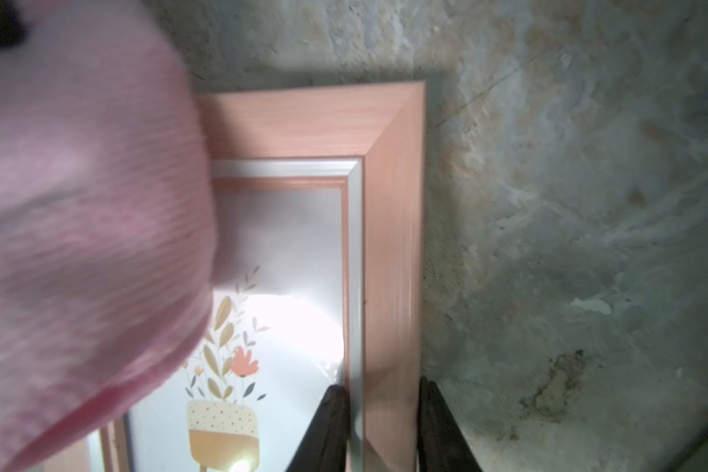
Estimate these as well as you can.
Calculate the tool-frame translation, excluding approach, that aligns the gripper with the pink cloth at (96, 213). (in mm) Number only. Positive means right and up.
[-56, +68]

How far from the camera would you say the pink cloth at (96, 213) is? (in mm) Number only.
55

